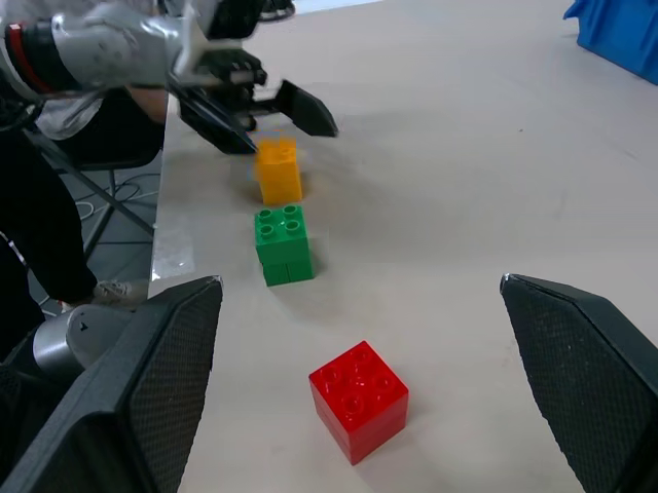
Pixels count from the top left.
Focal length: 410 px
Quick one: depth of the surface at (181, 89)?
The surface at (181, 89) sits about 29.9cm away.
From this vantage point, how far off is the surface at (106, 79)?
I'd say 32.0cm.
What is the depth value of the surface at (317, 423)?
I'd say 19.1cm.
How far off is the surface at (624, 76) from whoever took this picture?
Looks like 43.9cm.
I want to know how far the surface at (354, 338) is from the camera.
The camera is 22.4cm from the surface at (354, 338).
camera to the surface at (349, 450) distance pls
16.5cm, roughly.
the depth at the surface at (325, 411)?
The surface at (325, 411) sits about 17.3cm away.
